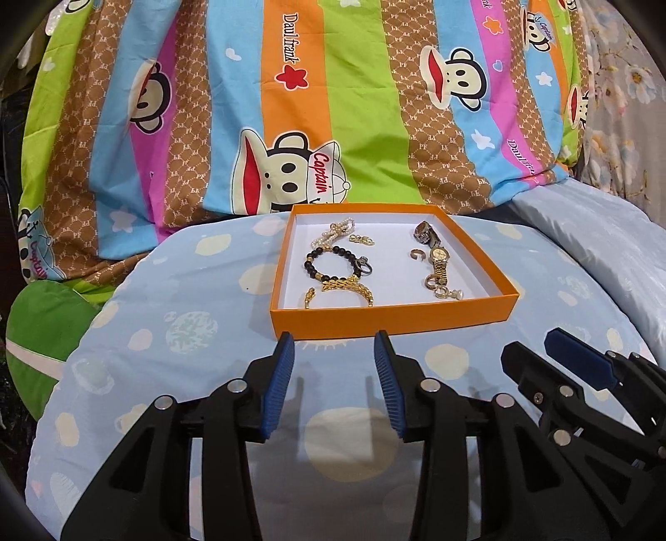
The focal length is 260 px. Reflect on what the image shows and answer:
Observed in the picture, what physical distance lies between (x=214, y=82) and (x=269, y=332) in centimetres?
48.6

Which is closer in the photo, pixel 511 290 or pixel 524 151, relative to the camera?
pixel 511 290

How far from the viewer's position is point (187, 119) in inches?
16.63

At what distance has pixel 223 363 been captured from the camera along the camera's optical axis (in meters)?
0.171

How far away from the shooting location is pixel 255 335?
0.194m

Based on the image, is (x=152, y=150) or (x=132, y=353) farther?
(x=152, y=150)

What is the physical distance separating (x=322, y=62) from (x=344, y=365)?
557 millimetres

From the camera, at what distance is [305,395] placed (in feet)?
0.497

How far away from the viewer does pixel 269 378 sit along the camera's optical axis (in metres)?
0.084

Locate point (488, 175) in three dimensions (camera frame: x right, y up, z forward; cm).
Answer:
(31.1, 19.0, 42.0)

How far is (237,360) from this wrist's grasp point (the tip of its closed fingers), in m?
0.089

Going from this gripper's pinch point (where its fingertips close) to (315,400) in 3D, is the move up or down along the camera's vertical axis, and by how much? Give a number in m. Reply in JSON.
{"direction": "down", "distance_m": 0.049}

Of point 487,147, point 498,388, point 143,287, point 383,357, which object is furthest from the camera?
point 487,147

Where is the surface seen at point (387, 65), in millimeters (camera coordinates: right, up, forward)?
(122, 454, 424)

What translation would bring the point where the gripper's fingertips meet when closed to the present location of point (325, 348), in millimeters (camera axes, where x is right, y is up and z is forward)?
(-5, -23, 53)

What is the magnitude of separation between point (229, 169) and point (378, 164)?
284 mm

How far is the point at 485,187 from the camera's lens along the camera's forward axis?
402 millimetres

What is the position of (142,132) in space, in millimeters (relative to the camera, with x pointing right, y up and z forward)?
(-426, 309, 391)

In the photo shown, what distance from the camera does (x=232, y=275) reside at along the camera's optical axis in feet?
0.851

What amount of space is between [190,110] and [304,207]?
384mm

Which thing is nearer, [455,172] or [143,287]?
[143,287]

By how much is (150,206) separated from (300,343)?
18.99 inches

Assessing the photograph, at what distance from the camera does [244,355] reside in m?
0.177

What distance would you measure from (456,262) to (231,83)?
486 millimetres

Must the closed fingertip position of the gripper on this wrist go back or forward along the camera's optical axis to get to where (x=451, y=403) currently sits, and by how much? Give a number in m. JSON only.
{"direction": "back", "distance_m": 0.065}

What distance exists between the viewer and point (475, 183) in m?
0.406

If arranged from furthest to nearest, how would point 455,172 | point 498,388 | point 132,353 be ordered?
1. point 455,172
2. point 132,353
3. point 498,388
